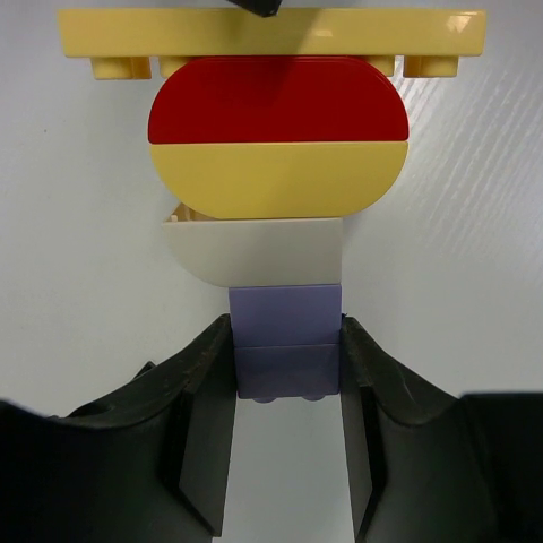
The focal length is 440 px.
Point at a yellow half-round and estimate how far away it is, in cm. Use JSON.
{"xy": [277, 179], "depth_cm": 11.0}
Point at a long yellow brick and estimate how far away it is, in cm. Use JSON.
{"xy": [272, 31], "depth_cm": 9.8}
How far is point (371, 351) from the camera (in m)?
0.109
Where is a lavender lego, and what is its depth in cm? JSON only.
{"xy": [283, 339], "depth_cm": 13.1}
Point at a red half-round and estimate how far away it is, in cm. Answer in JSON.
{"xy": [277, 102], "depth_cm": 10.3}
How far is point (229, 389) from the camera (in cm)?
12.2
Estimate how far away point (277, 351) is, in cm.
13.2
